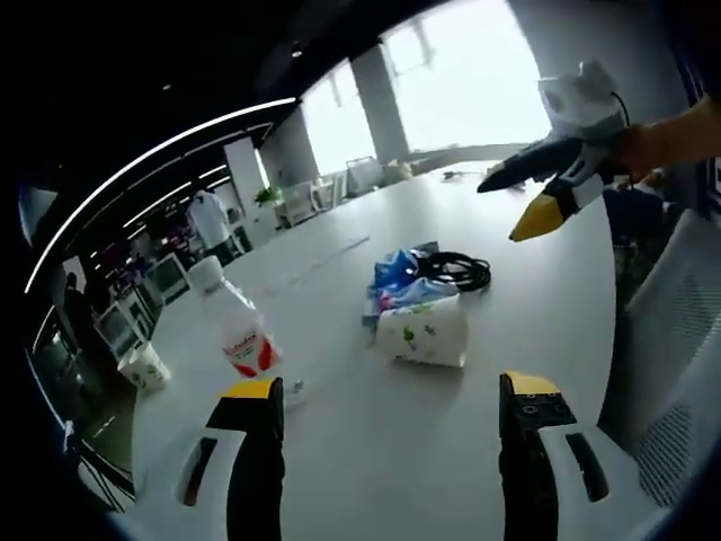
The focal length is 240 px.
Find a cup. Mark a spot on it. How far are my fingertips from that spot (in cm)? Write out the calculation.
Where the fingertips would meet: pixel (380, 370), depth ≈ 12.4 cm
Cup: pixel (426, 331), depth ≈ 20.8 cm
Forward = object depth − fingertip depth = 20.8 − 12.4 = 8.4 cm
Right of the fingertips ≈ 3.9 cm
Down from the fingertips ≈ -0.2 cm
Distance = √(forward² + right² + down²) = √(8.4² + 3.9² + (-0.2)²) = 9.3 cm
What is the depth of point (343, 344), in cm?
30.2
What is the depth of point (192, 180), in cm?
380.0
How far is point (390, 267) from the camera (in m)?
0.38
